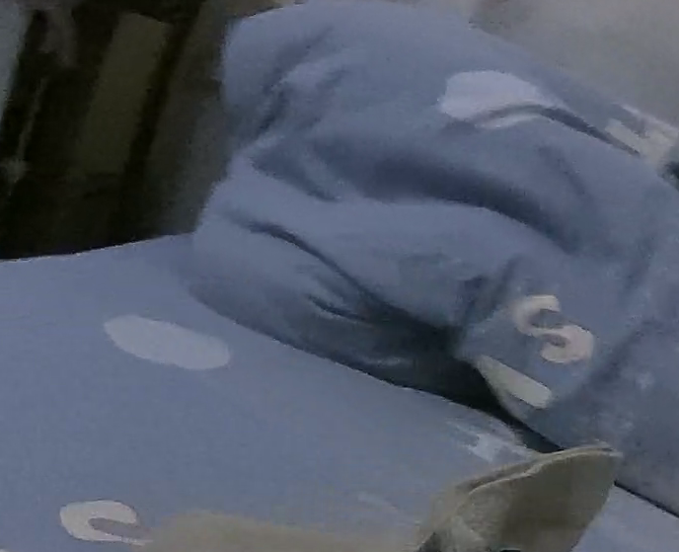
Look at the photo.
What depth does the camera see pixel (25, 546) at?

24 cm

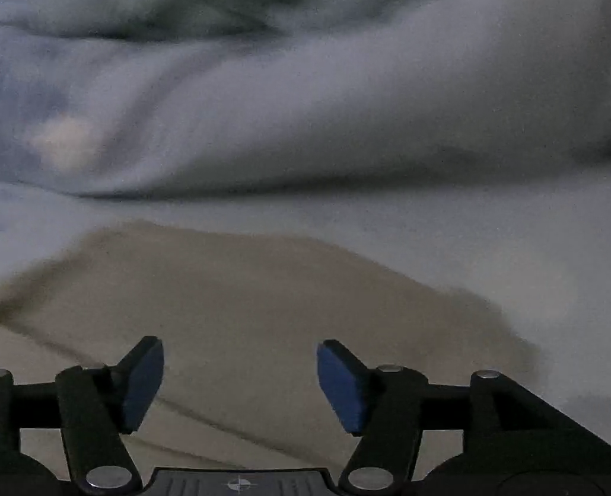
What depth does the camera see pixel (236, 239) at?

42 cm

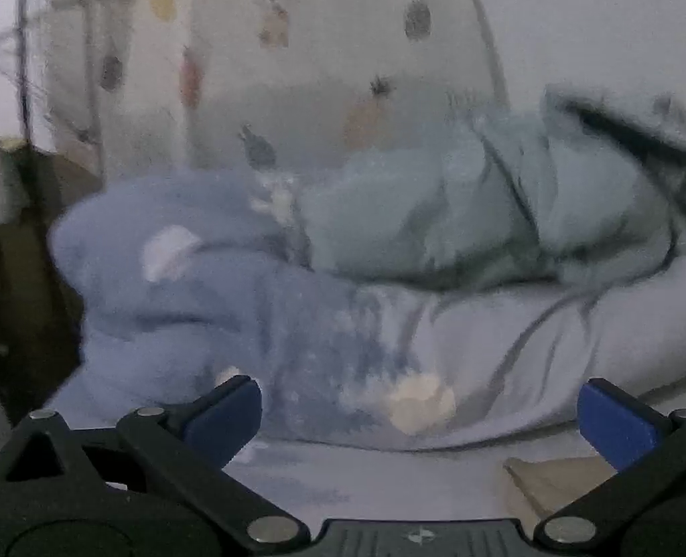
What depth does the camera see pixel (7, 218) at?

82 cm

